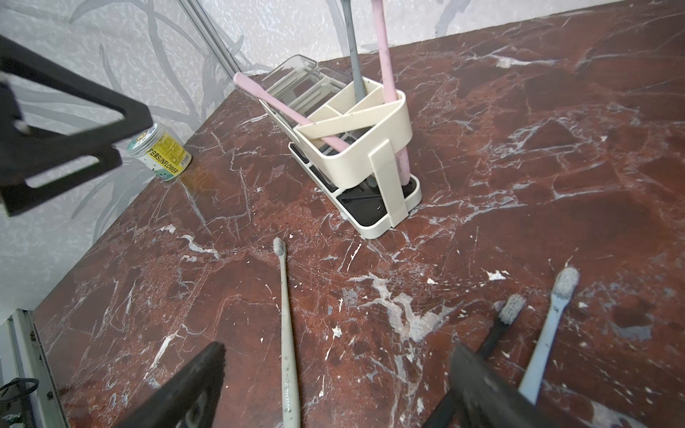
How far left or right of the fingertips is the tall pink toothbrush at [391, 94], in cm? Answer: 4.2 cm right, more or less.
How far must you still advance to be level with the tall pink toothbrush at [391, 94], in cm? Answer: 14.4 cm in the pointing direction.
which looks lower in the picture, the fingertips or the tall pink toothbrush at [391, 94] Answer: The fingertips are lower in the picture.
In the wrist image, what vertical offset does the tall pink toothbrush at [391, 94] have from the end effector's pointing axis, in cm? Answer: Estimate: 8.3 cm up.
